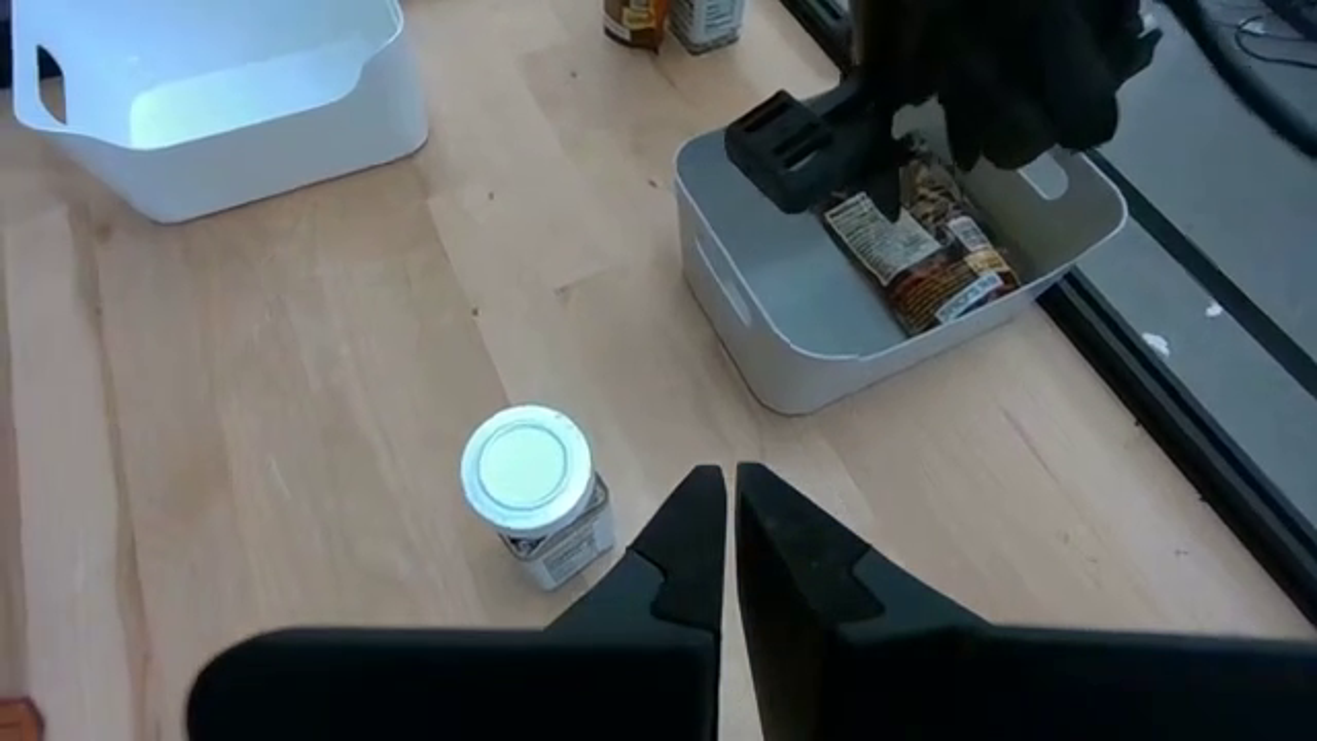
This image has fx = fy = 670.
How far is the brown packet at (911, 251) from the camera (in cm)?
38.4
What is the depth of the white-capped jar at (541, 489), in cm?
22.1
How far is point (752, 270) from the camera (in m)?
0.389
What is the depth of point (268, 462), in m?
0.335
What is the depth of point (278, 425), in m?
0.343
